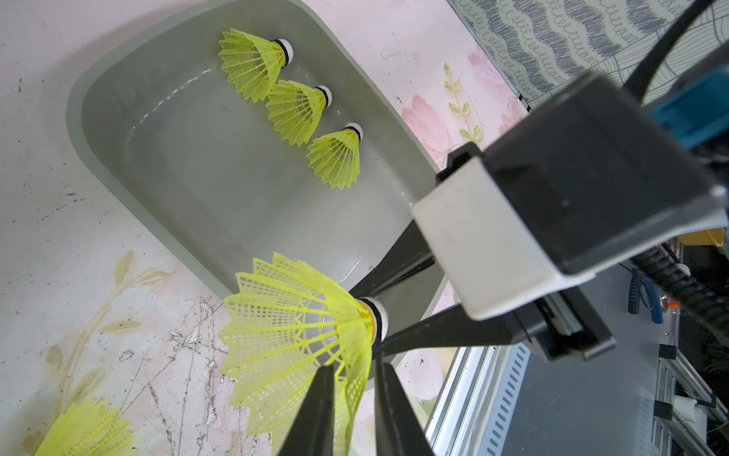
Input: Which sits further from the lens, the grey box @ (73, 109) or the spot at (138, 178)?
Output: I'd go with the spot at (138, 178).
